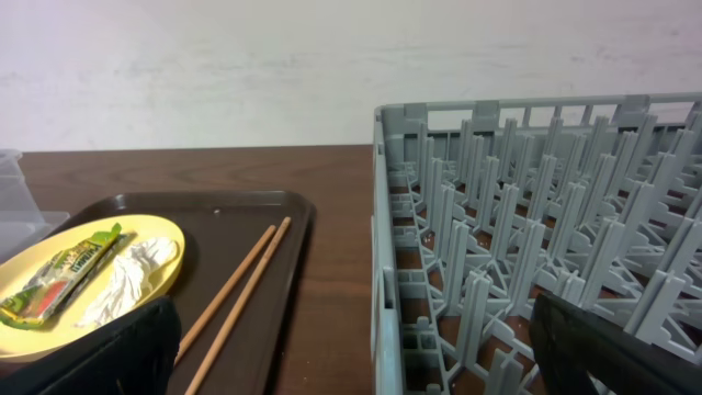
- To aim straight at the plate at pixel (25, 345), how far up or down in the gripper frame should the gripper travel, in centimetres? A rough figure will do. Use signs: + is down.
= 16
- Looking at this frame, how far are the fingertips from the chopstick at pixel (235, 313), in centimetres? A rough figure will do.
= 24
- How far is it from the fingertips to the black tray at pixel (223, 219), in centimetres? A rough figure will do.
= 37
- How far to go forward till I'm level with the plate, in centimetres? A rough figure will do.
= 14
- Give me the side offset to the plate, measured from the fingertips. (in centimetres) A rough figure will do. Count right as positive.
= -26
